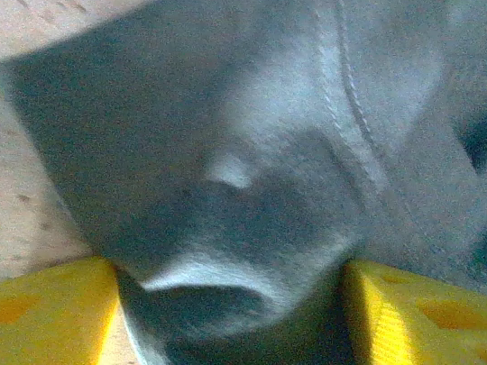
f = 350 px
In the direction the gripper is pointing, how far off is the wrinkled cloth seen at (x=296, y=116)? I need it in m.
roughly 0.033 m

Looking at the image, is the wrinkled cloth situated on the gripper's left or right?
right

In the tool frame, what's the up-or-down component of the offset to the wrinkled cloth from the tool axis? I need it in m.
up: 0.033 m

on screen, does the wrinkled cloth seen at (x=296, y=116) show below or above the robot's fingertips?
above

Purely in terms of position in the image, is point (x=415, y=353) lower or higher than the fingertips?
lower

